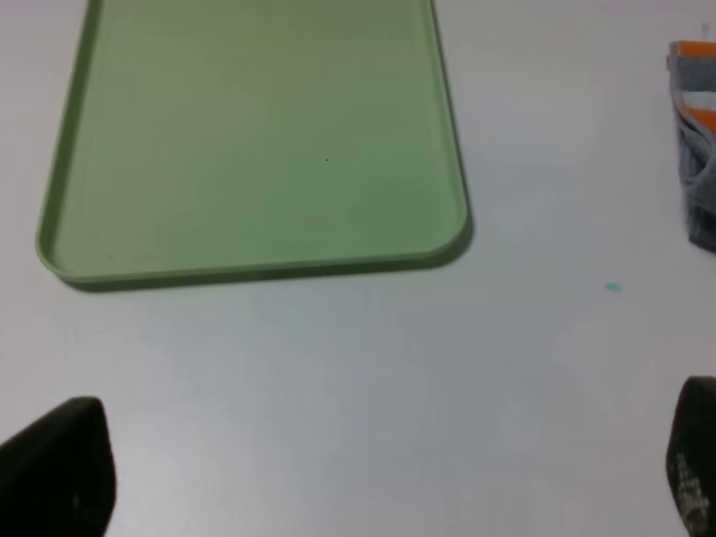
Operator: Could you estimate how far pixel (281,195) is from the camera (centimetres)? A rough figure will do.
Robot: 45 cm.
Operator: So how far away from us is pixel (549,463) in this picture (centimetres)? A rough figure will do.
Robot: 36 cm.
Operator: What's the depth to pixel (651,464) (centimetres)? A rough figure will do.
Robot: 35 cm.
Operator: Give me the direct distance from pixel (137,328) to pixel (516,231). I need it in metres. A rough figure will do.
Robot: 0.24 m.
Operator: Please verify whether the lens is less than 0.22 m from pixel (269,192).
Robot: No.
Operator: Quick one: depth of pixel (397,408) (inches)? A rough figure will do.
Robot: 15 in.
